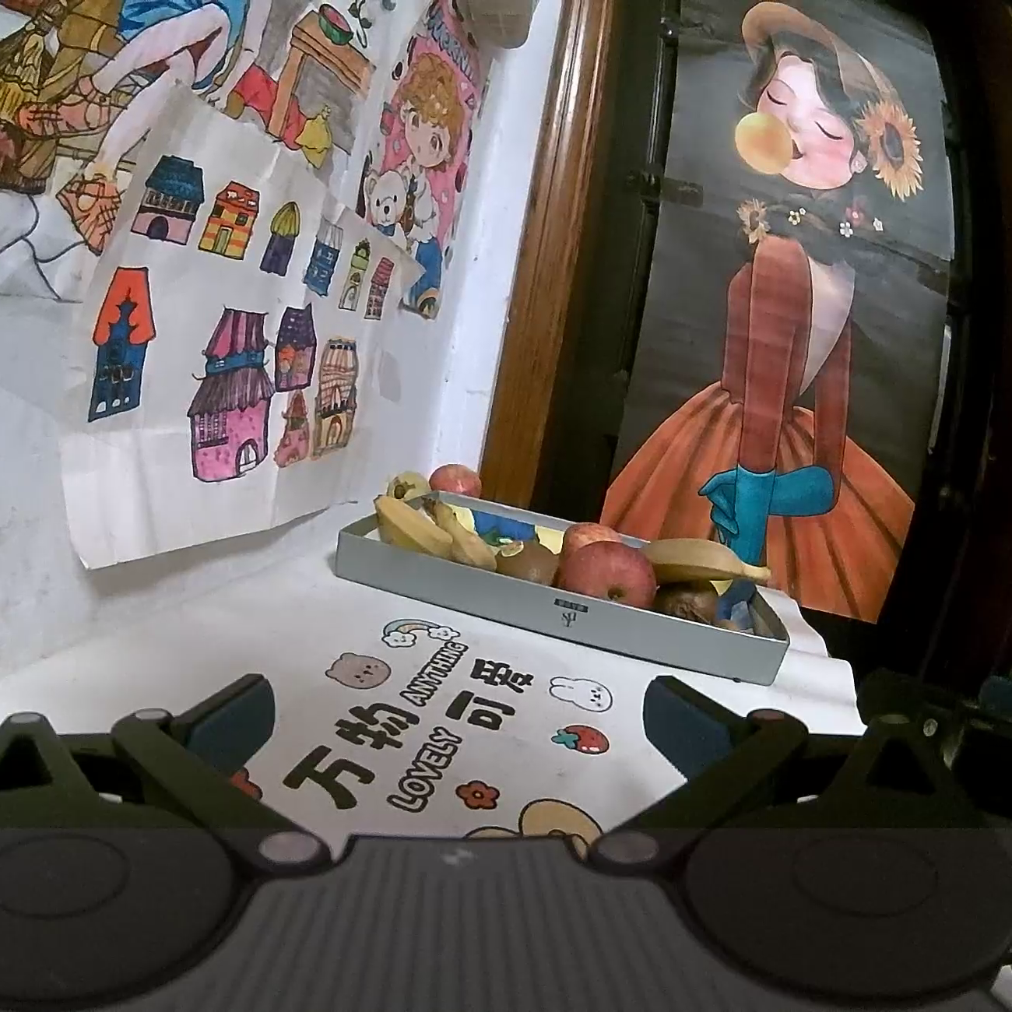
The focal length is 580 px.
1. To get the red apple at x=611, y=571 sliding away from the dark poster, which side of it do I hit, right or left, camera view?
right
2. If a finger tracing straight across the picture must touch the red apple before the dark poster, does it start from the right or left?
left
